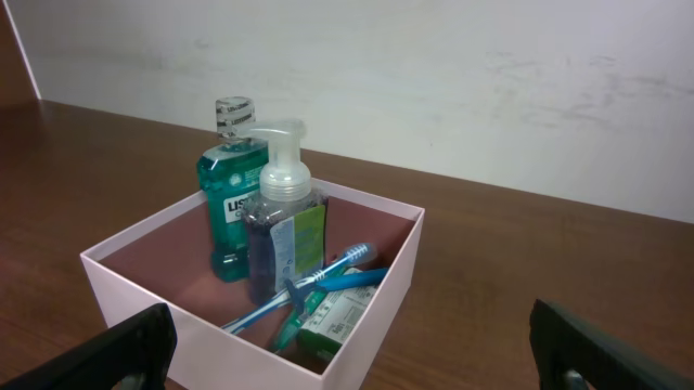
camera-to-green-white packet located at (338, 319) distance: 28.8 cm.
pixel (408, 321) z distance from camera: 32.3 cm.
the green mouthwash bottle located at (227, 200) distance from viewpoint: 30.9 cm.
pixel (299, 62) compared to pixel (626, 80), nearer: Pixel (626, 80).
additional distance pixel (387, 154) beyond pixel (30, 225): 22.2 cm.
